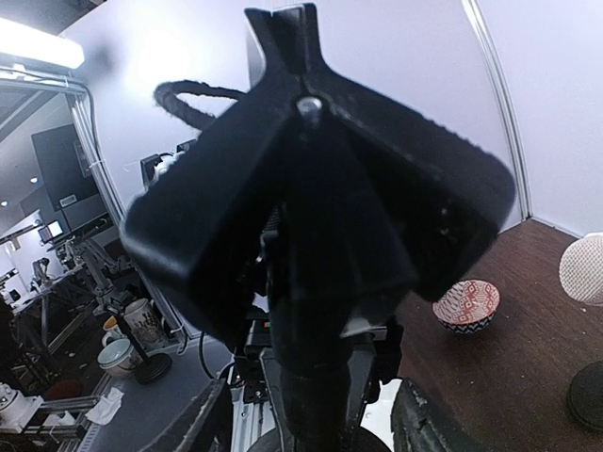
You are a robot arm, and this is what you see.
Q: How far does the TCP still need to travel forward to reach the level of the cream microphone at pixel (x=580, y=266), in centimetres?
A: 6.2
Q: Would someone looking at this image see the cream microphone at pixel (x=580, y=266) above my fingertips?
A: yes
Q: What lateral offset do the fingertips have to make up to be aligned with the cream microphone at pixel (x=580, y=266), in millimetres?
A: right by 170
